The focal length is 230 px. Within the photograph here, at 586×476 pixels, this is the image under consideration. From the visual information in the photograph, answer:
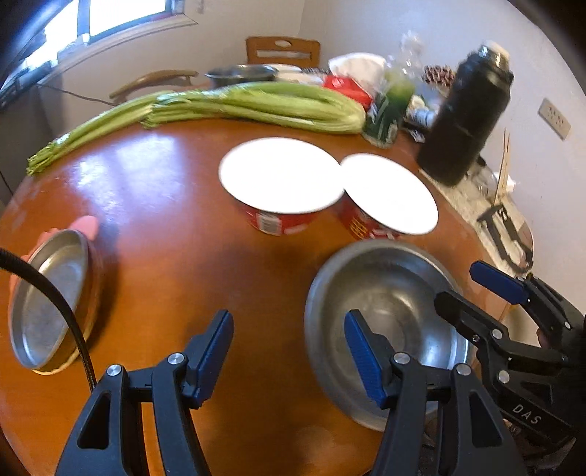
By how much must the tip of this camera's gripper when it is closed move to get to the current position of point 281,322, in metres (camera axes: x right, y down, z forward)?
(-0.007, 0.018, 0.041)

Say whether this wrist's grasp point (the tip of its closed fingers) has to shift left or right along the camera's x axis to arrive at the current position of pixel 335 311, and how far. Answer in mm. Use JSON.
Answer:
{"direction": "right", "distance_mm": 32}

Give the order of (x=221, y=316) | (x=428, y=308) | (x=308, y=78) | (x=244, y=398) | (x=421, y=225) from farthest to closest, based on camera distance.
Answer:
(x=308, y=78), (x=421, y=225), (x=428, y=308), (x=244, y=398), (x=221, y=316)

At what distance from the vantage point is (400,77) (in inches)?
9.24

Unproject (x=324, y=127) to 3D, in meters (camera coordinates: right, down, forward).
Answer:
(0.056, -0.214, 0.330)

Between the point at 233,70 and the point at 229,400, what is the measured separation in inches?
24.20

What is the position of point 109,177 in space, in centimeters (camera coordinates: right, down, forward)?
(-26.8, -11.5, 23.5)

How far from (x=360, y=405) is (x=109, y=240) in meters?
0.270

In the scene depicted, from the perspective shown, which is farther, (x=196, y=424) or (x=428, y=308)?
(x=428, y=308)

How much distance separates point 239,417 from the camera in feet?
0.419

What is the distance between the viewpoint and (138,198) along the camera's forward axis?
0.220m

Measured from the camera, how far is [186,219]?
21.2 cm

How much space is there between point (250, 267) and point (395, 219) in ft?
0.432

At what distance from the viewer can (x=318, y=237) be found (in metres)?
0.221

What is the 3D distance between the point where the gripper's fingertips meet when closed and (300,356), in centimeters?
5.1

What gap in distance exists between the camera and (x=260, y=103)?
0.300m

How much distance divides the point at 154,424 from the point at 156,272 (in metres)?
0.133

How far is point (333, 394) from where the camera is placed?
0.372ft

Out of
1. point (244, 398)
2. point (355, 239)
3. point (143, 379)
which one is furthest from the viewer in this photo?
point (355, 239)

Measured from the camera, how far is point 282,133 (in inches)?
12.87

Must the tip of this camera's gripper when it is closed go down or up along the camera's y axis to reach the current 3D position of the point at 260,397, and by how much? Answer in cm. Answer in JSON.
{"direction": "down", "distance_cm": 6.8}

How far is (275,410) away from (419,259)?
0.522 ft

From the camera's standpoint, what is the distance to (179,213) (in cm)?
21.5

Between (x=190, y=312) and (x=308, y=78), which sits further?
(x=308, y=78)

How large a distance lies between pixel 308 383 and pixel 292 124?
363mm

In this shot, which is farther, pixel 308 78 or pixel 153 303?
pixel 308 78

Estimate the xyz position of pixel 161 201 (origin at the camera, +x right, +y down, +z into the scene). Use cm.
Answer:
(-14.8, -6.1, 22.0)
